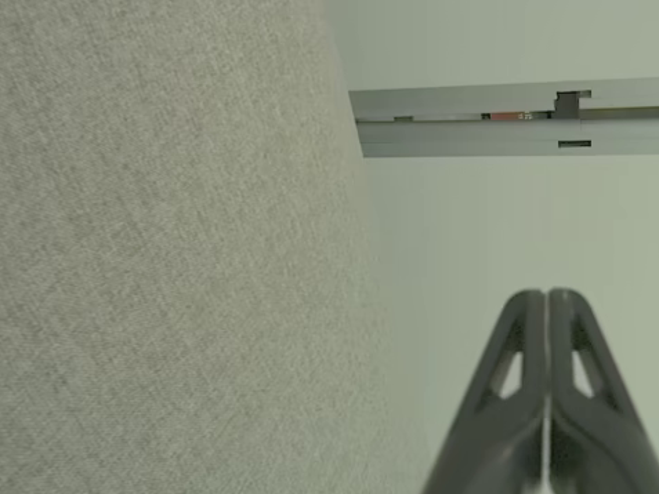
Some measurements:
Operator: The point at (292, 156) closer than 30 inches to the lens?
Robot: Yes.
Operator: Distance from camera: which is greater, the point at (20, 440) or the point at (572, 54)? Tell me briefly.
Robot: The point at (572, 54).
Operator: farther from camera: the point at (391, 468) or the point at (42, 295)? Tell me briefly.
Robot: The point at (391, 468) is further.
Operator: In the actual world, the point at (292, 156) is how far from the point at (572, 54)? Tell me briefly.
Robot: It comes to 15.4 inches.
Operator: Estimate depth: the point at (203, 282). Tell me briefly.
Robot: About 10.1 inches from the camera.
